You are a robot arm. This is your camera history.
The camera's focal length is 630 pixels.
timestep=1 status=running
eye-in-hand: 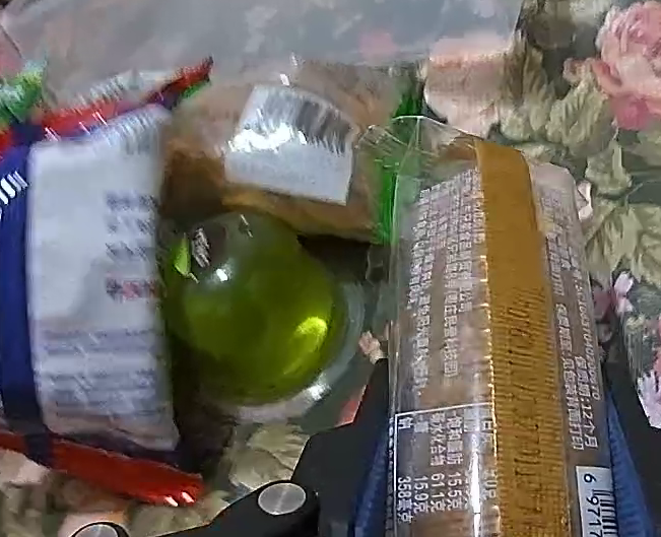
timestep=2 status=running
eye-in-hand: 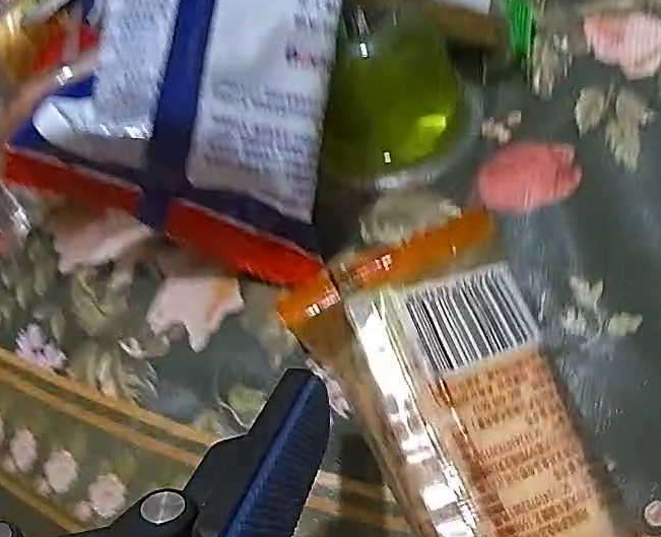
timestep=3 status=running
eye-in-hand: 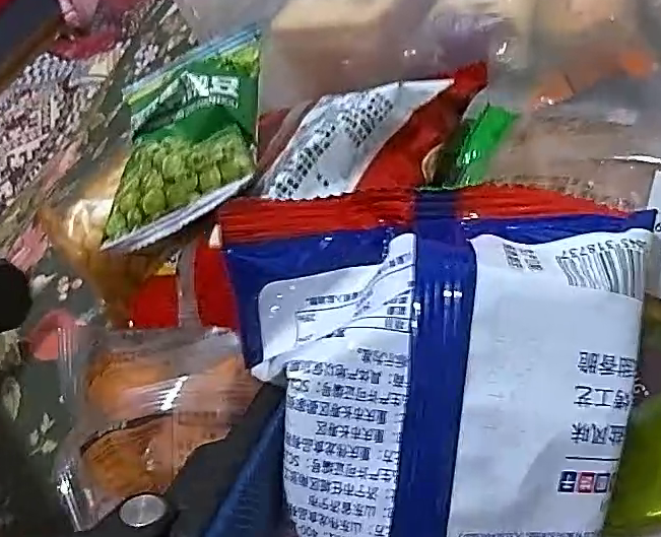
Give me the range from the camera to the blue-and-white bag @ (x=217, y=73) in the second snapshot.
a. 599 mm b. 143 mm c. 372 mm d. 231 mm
b
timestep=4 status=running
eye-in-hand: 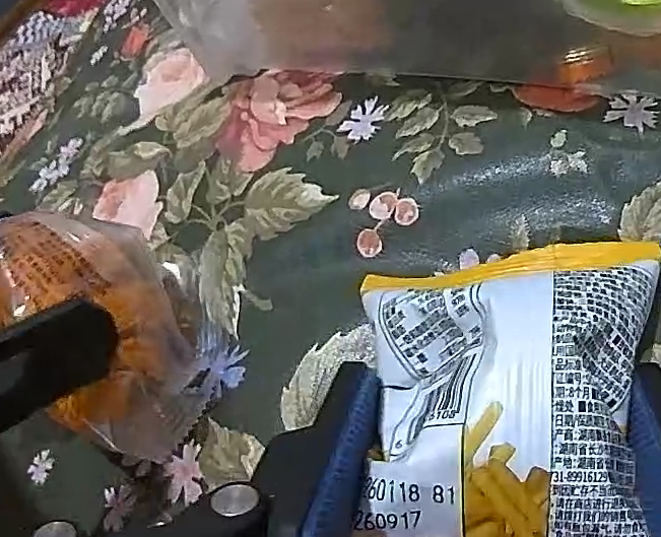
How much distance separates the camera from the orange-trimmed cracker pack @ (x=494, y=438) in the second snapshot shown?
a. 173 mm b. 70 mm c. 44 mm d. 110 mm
d
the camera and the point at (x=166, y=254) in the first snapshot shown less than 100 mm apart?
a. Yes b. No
b
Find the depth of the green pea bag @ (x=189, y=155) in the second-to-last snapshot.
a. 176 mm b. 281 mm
a
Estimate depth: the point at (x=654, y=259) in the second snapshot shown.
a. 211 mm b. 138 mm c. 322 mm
b
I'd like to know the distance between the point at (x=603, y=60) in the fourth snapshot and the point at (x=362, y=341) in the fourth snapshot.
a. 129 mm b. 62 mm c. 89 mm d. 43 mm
c
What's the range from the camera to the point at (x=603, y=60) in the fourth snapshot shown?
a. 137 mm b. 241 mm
a
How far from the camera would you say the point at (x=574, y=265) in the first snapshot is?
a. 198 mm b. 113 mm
b
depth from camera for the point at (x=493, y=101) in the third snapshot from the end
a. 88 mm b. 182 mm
b
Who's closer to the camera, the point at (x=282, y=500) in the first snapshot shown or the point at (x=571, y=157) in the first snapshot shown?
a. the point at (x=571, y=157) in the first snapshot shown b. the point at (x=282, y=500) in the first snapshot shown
b
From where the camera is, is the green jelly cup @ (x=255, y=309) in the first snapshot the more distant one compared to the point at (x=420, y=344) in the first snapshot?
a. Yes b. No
a
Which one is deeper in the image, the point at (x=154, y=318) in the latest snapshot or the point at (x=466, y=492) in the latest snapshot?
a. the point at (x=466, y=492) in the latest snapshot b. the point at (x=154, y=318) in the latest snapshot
b
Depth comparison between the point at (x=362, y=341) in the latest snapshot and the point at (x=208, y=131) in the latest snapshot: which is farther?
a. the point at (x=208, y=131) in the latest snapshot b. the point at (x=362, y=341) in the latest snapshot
a
